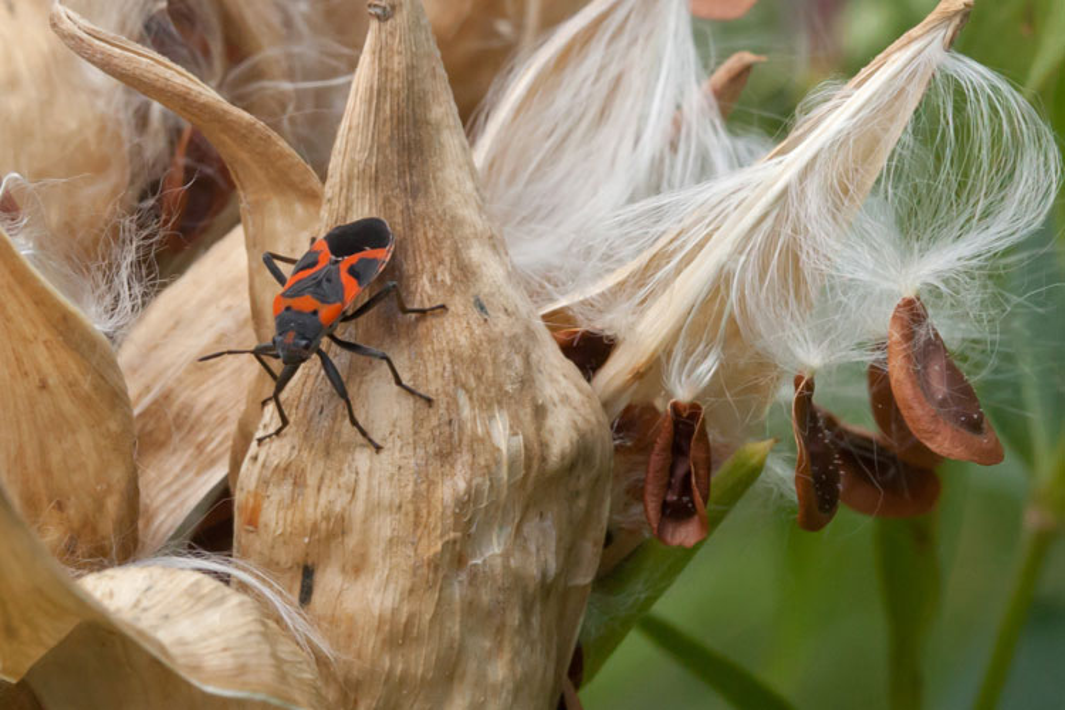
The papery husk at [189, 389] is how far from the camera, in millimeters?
Roughly 120 millimeters.
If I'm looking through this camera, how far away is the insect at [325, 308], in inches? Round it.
About 4 inches.
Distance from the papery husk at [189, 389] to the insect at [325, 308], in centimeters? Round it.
Around 2 centimeters.
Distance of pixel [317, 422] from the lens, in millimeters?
About 103 millimeters.
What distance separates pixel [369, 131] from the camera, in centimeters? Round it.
Depth: 10 centimeters.
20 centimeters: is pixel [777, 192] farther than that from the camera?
No.
